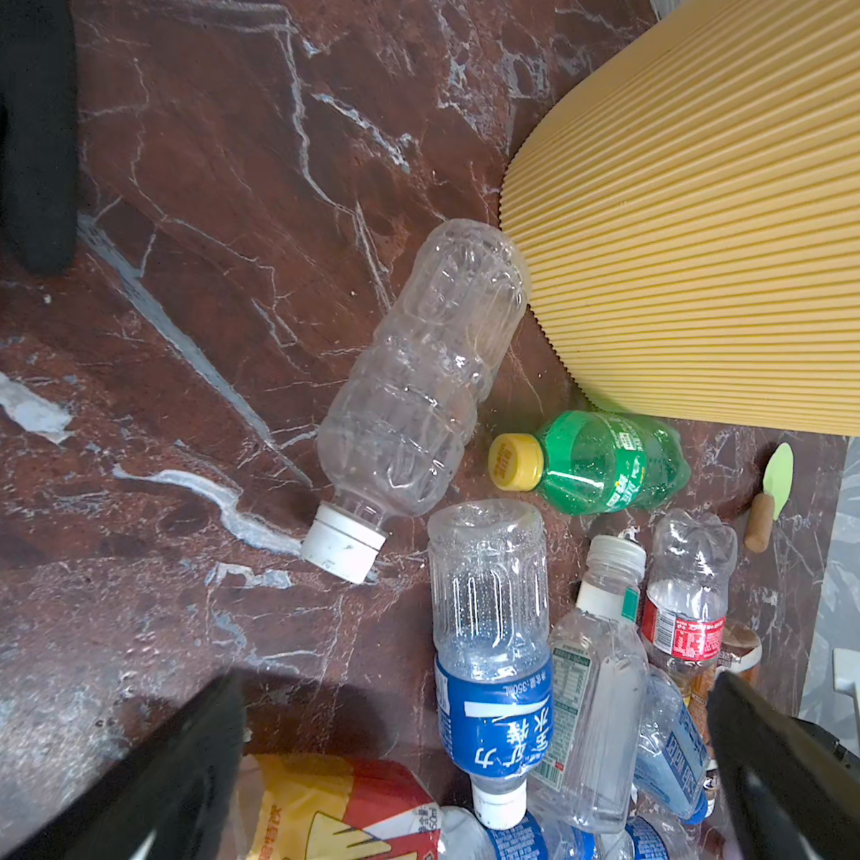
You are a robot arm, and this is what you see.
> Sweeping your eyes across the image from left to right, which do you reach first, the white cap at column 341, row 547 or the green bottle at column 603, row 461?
the white cap
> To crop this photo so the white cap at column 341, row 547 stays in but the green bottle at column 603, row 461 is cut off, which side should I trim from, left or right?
right
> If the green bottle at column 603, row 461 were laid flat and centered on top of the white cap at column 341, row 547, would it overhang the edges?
yes
